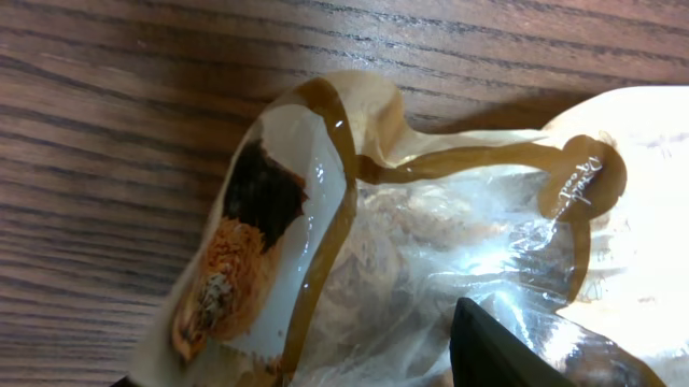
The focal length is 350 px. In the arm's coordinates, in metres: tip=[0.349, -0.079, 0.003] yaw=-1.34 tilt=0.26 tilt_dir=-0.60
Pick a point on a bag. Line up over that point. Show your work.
Bag: at (355, 247)
Going straight down, the gripper lands at: (340, 311)
Gap right in the image ≈ 0.005 m
Gap up in the image ≈ 0.017 m
Image right, in the arm's axes = (cos(yaw), sin(yaw)) = (cos(-1.34), sin(-1.34)) = (0.229, -0.973)
Image up, in the arm's axes = (-sin(yaw), cos(yaw)) = (0.973, 0.229)
Move = gap right × image right + gap up × image up = 0.005 × (0.229, -0.973) + 0.017 × (0.973, 0.229) = (0.018, -0.001) m
Target = tip + move = (0.349, -0.079) + (0.018, -0.001) = (0.367, -0.080) m
Distance to move = √(0.018² + (-0.001)²) = 0.018 m
Already lined up (within 0.02 m)? 0.018 < 0.02, so yes
